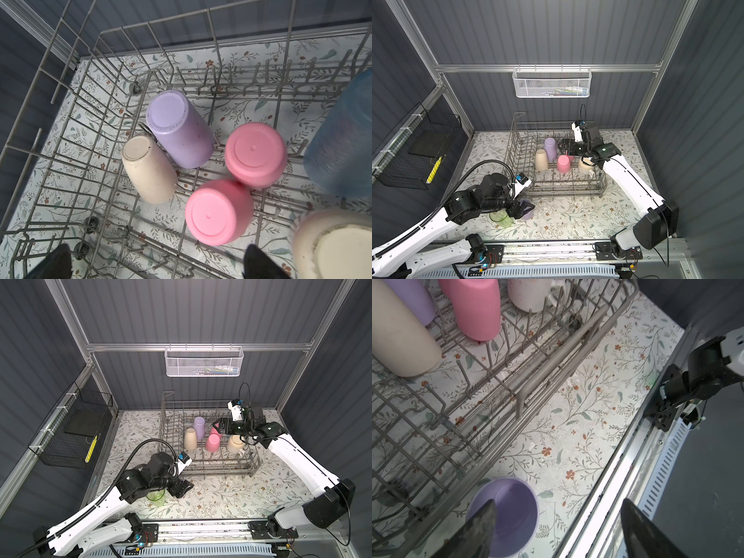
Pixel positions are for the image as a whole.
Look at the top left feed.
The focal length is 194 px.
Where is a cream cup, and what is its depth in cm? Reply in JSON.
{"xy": [148, 173], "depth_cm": 28.7}
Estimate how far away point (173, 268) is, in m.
0.35
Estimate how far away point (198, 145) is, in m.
0.28
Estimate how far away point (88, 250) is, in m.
0.44
